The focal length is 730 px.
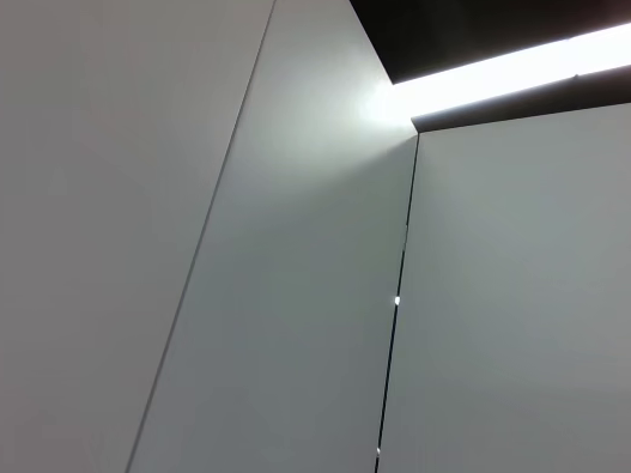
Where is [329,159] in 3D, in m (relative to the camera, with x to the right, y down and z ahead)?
(0.016, -0.088, 0.839)

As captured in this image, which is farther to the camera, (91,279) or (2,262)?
(91,279)

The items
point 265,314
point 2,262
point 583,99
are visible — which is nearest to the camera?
point 2,262

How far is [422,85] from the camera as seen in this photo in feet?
9.77

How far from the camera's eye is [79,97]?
0.49 meters

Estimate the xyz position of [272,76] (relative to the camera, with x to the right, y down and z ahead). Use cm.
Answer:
(-4.3, -16.0, 73.4)

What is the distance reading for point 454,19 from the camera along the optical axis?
2.64 m

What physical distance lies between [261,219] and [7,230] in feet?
0.95

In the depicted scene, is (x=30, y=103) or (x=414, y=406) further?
(x=414, y=406)

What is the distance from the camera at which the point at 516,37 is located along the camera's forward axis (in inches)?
103.87

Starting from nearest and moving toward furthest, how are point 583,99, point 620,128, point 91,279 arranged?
point 91,279 → point 620,128 → point 583,99

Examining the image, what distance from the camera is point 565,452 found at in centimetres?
76.4

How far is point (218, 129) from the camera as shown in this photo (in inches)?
25.03

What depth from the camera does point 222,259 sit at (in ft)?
2.02

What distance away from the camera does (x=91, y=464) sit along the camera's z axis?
46.0 cm

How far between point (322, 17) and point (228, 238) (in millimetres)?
356

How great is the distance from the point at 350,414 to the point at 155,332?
0.34 metres

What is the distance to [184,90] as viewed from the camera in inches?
23.52

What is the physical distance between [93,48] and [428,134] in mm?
725

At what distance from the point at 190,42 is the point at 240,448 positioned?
0.34 meters

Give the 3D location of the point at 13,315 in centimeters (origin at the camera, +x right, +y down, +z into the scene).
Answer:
(-17.5, 4.6, 42.1)

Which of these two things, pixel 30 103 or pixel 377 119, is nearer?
pixel 30 103

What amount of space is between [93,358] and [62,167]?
0.13m
